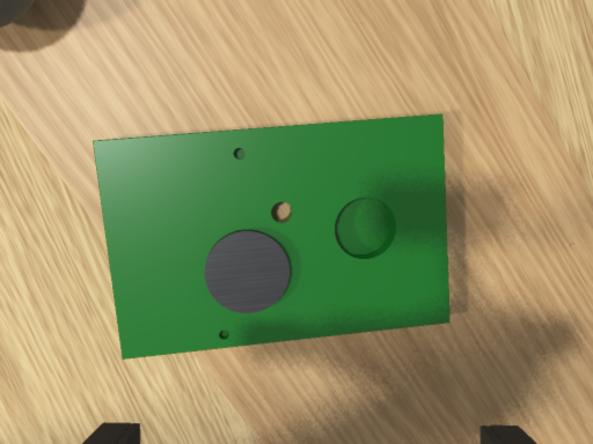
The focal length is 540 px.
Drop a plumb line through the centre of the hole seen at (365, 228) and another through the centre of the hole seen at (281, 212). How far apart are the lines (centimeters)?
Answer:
5 centimeters.
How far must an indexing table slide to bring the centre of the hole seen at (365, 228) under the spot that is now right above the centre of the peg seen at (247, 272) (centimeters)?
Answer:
7 centimeters.
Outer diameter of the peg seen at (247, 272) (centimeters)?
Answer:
5 centimeters.
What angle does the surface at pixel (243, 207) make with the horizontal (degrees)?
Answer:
0°.
